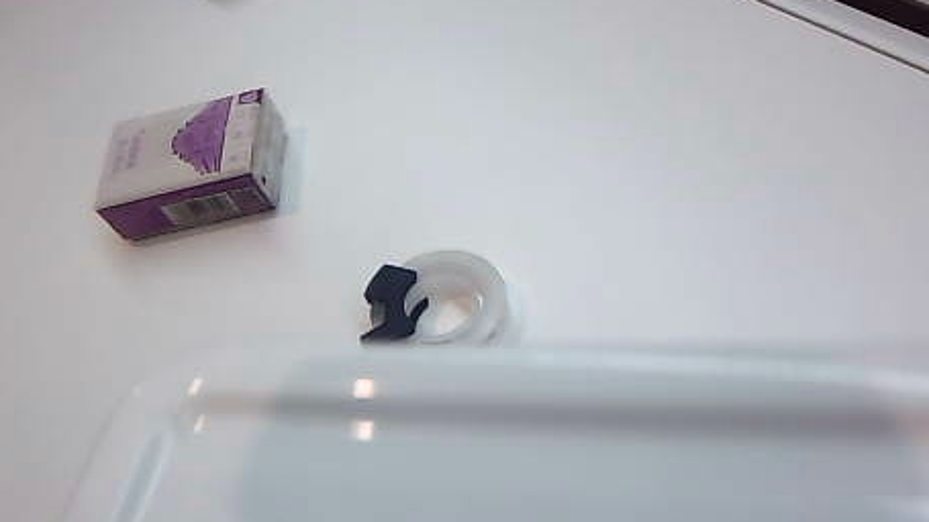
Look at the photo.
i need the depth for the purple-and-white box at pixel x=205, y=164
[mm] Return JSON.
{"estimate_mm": 390}
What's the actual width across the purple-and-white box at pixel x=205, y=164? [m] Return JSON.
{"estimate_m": 0.05}
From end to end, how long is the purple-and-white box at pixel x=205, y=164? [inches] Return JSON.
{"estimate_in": 3}
